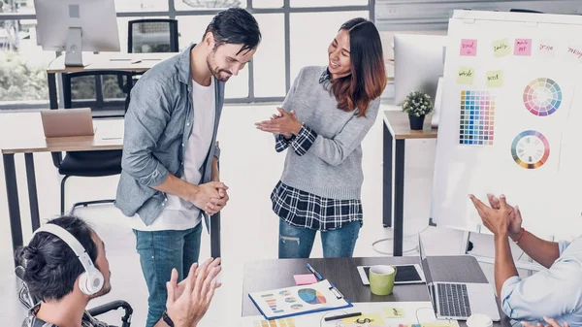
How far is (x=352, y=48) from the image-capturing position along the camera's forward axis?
2.46 metres

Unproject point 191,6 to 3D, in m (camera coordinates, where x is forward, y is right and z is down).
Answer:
(7.75, -1.11, -1.75)

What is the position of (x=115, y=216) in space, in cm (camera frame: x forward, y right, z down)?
(456, -115, 35)

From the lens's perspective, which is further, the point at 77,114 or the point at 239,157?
the point at 239,157

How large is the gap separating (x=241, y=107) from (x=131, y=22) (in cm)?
177

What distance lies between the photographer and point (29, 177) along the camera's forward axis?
3846 mm

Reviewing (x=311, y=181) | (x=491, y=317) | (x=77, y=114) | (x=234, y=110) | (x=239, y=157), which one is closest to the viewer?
(x=491, y=317)

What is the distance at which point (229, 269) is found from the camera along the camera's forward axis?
3844mm

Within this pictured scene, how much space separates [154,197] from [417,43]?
2.18 m

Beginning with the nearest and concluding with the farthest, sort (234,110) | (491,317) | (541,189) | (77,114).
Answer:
(491,317) < (541,189) < (77,114) < (234,110)

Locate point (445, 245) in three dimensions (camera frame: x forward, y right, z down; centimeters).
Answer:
(414, 92, 48)

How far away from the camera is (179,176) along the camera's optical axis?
2350 mm

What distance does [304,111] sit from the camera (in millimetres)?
2629

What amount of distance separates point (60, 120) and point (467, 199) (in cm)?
217

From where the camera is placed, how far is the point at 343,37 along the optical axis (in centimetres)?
248

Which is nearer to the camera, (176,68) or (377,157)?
(176,68)

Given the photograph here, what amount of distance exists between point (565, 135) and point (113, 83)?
5124 millimetres

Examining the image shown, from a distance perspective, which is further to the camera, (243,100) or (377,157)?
(243,100)

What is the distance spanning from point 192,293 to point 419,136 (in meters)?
2.16

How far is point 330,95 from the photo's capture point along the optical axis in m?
2.57

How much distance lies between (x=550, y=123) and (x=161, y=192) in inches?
70.6

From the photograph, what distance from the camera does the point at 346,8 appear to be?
791cm

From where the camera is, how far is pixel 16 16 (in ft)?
24.6
